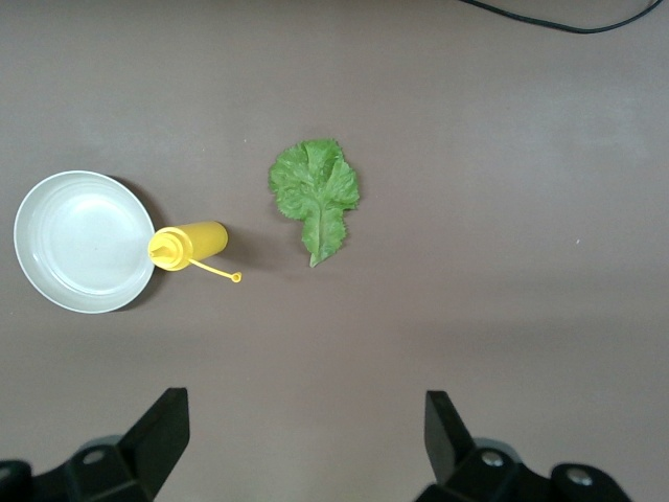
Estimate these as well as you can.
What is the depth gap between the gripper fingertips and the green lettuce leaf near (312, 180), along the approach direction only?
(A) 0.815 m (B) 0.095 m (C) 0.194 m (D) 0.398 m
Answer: D
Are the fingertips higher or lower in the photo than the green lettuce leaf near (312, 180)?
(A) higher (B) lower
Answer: B
